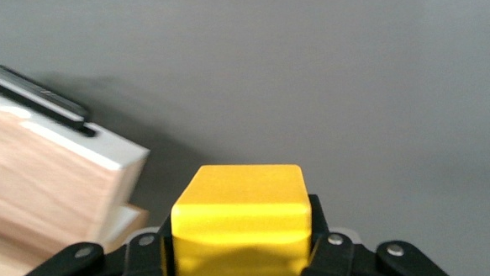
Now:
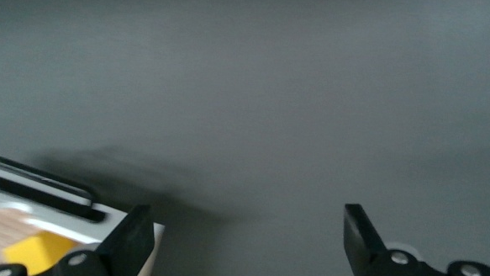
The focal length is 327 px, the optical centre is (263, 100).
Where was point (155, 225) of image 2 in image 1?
[143, 155]
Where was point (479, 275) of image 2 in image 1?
on the gripper
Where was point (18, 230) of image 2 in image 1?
[16, 137]
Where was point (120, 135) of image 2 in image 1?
[119, 65]
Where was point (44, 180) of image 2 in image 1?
[43, 92]
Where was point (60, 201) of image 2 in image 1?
[56, 113]
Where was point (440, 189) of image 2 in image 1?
[415, 156]
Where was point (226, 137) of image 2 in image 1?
[219, 80]
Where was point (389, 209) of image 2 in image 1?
[364, 168]
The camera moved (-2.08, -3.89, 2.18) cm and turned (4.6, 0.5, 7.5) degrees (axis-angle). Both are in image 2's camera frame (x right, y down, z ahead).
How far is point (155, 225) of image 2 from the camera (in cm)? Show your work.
Match in image 1: (143, 155)
Lens distortion: small
Without the rotation = (143, 155) rotated by (-4.6, -0.5, -7.5) degrees = (148, 198)
Disparity in y = 198 − 225 = -27 px
Pixels from centre = 198 − 100 = 98 px
Depth = (focal length × move down − pixels from centre × move ahead) ÷ disparity = (327 × (-3.89) − 98 × 2.18) ÷ (-27) = (-1272.03 − 213.64) ÷ (-27) = -1485.67 ÷ (-27) = 55.0 cm
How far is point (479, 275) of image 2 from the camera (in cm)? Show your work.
Match in image 1: it moves with the camera, so can't triangulate
Depth by eye ≈ 9.3 cm
